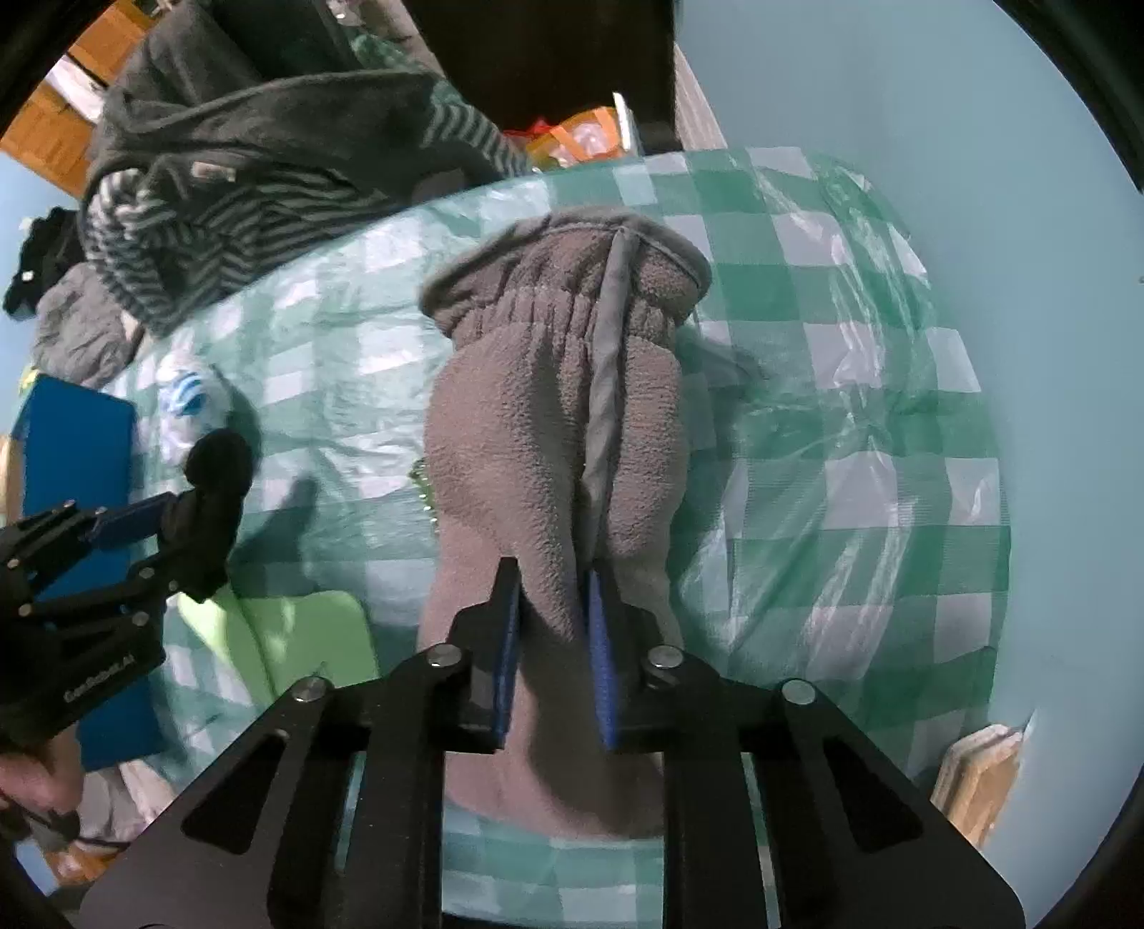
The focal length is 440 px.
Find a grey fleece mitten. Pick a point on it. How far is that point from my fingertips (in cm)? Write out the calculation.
Where the fingertips would meet: at (557, 585), depth ≈ 12.9 cm
Grey fleece mitten: at (558, 428), depth ≈ 11.6 cm
Forward = object depth - fingertip depth = 11.6 - 12.9 = -1.3 cm
Right of the fingertips ≈ 0.0 cm
Down from the fingertips ≈ -4.6 cm
Total distance = √(forward² + right² + down²) = √((-1.3)² + 0.0² + (-4.6)²) = 4.8 cm
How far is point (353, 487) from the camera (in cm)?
18.8
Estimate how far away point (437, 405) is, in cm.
12.5
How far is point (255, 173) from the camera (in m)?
0.293
